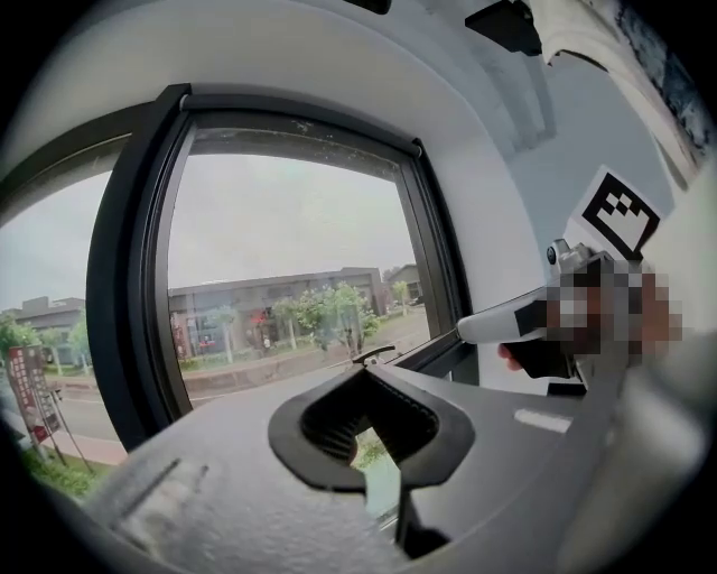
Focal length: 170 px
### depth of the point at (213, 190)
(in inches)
About 10.8 inches

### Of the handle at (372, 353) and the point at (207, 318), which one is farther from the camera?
The handle at (372, 353)

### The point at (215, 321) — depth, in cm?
About 26.2 centimeters

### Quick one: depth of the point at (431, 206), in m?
About 0.556 meters

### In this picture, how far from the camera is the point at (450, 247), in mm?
About 548 millimeters

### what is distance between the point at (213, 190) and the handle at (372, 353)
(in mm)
About 530 millimeters

